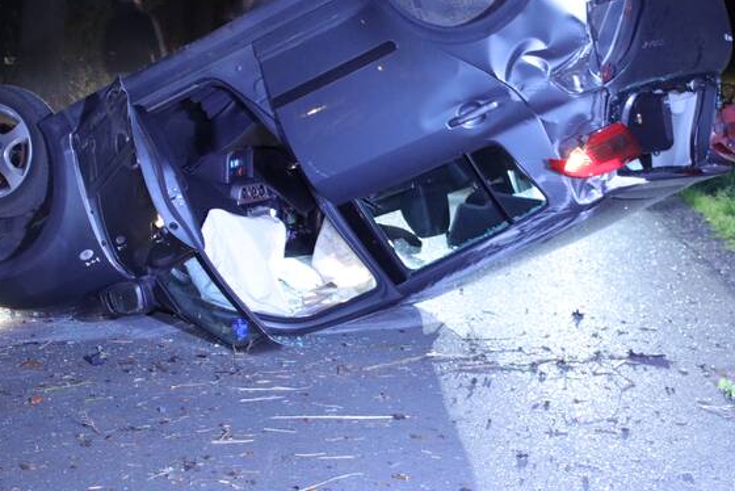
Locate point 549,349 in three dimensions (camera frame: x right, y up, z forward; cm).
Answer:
(99, -57, 783)

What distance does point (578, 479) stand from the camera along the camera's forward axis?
577 centimetres

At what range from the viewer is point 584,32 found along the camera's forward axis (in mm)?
6531

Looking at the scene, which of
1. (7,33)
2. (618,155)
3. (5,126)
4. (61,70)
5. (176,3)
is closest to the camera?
(618,155)

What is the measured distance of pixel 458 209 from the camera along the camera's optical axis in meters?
7.81

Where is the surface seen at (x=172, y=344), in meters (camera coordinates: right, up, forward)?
(-1.08, -0.55, 8.21)

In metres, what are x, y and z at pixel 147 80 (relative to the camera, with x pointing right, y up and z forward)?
(-1.16, 0.87, 7.70)

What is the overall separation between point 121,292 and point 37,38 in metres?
13.9

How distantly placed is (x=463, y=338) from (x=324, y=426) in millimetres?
1780

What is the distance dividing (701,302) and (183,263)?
10.9ft

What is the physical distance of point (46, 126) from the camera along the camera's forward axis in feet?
26.9

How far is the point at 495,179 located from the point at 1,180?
2999 millimetres

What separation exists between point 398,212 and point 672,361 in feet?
5.68

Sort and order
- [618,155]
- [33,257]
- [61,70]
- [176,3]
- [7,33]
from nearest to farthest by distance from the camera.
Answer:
[618,155], [33,257], [61,70], [176,3], [7,33]

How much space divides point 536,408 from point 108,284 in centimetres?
258

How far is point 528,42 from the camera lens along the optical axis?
660cm

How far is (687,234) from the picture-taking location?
11895 millimetres

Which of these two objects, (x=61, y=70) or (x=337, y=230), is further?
(x=61, y=70)

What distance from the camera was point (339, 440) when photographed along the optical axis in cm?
636

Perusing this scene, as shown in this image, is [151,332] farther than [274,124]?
Yes

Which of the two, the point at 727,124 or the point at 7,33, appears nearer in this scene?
the point at 727,124

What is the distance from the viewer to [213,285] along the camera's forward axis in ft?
28.4

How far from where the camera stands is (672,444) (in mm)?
6145
